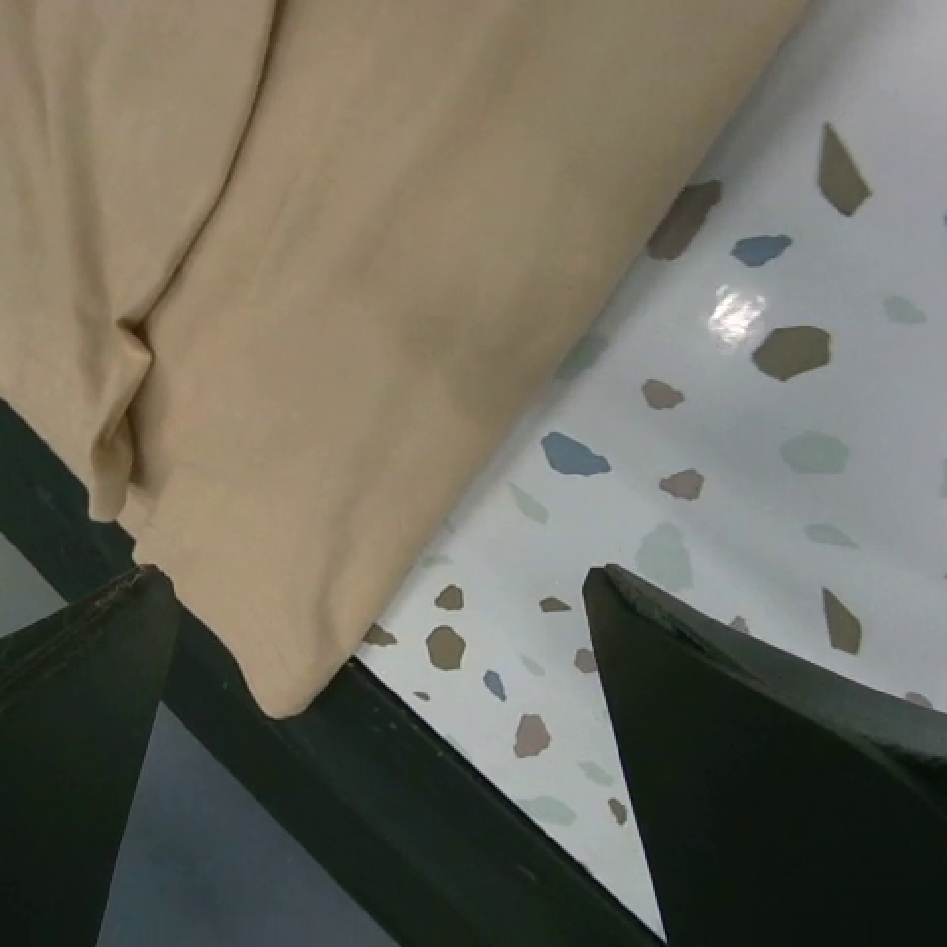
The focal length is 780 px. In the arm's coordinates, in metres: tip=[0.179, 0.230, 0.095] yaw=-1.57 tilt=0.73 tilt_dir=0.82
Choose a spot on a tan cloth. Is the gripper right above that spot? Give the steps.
Tan cloth: at (310, 235)
Spot straight below the gripper: (550, 447)
Error right in the picture ≈ -0.078 m
Error up in the picture ≈ 0.053 m
Picture right, in the arm's axes = (cos(yaw), sin(yaw)) = (cos(-1.57), sin(-1.57)) = (0.001, -1.000)
Picture up, in the arm's axes = (-sin(yaw), cos(yaw)) = (1.000, 0.001)
Move = error right · picture right + error up · picture up = -0.078 · (0.001, -1.000) + 0.053 · (1.000, 0.001) = (0.053, 0.078) m
New position = tip + move = (0.179, 0.230) + (0.053, 0.078) = (0.232, 0.308) m
Length of the move = √(0.053² + 0.078²) = 0.094 m
Lined up (within 0.02 m)? 0.094 ≥ 0.02, so no
